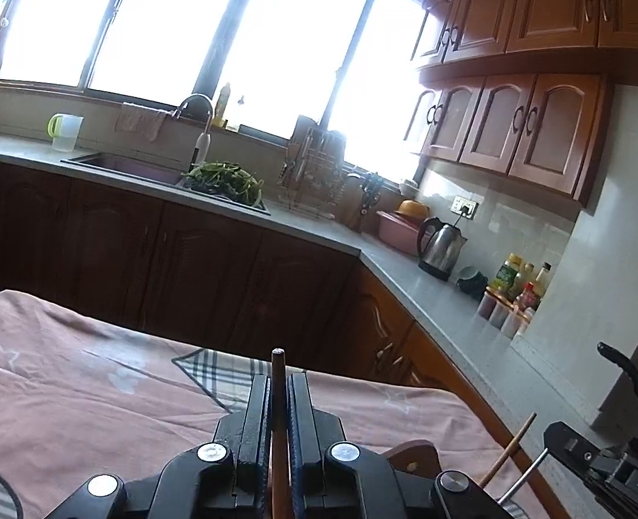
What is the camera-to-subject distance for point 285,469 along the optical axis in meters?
0.10

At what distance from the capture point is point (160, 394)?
0.34 metres

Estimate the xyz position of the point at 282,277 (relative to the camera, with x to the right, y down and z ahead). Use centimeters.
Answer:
(-12.9, 6.6, 127.0)

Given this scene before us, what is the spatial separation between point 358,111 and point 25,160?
1.64 metres

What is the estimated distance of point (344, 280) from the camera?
4.347 feet

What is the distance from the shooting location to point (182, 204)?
109.7 centimetres

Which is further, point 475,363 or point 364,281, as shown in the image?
point 364,281

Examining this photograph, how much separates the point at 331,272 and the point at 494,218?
0.78m

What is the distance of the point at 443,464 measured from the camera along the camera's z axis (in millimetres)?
411

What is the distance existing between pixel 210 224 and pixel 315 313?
0.51m

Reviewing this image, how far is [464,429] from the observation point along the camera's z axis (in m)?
0.51

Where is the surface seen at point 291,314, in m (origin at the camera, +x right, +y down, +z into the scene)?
(-0.102, 0.207, 1.325)

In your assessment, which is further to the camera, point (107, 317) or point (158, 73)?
point (158, 73)

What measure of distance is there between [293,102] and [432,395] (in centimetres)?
164.0

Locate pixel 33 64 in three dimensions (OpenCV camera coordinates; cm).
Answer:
(-152.0, -115.9, 128.0)

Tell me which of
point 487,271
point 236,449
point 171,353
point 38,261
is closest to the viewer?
point 236,449

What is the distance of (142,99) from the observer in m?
1.54

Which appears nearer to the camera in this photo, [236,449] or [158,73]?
[236,449]

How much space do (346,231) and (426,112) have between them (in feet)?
2.42

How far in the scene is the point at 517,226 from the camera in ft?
4.23

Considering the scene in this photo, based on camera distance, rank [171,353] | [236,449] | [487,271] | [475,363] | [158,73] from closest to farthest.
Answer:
[236,449]
[171,353]
[475,363]
[487,271]
[158,73]

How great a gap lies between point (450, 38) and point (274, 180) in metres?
1.08

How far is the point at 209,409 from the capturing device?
0.36 metres
